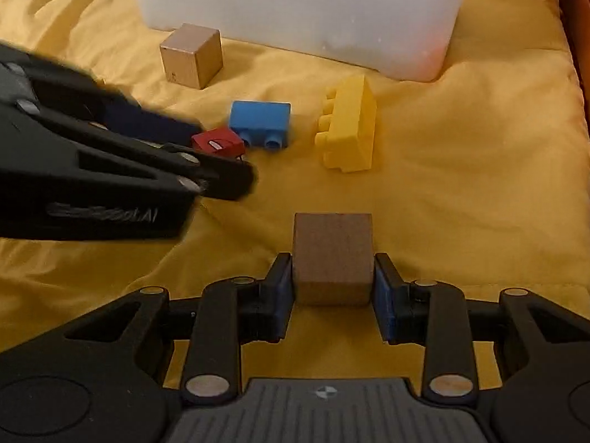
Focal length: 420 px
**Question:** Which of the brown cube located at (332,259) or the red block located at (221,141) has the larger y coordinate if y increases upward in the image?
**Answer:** the red block

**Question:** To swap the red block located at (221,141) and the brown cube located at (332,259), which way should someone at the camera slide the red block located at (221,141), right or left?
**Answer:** right

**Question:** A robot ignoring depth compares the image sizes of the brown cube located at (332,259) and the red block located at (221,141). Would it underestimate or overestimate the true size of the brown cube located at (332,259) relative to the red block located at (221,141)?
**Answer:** overestimate

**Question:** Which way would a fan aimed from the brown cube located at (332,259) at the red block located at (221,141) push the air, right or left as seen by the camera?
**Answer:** left

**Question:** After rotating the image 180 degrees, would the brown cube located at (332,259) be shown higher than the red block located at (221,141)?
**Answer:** yes

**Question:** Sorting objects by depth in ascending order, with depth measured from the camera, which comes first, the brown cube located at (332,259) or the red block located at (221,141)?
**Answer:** the brown cube

